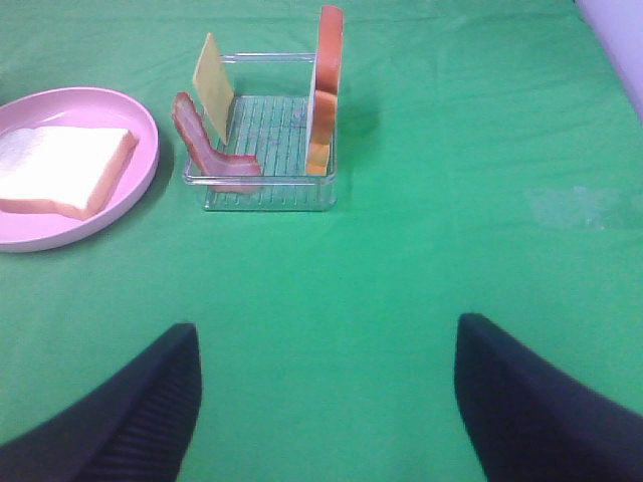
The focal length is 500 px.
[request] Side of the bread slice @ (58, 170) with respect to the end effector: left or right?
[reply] Left, I think.
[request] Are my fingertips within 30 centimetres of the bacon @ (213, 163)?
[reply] no
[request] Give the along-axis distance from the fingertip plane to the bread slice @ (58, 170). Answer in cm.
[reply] 35.9 centimetres in the pointing direction.
